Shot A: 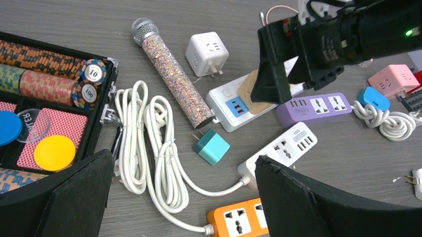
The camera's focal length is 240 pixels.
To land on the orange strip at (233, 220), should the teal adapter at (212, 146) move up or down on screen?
down

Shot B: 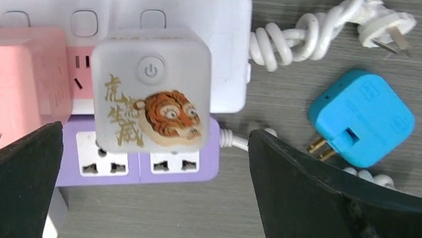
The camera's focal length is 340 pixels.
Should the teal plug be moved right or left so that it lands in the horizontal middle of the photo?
left

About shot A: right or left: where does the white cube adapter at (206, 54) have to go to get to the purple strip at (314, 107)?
right

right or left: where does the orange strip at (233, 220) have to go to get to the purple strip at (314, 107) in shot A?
right

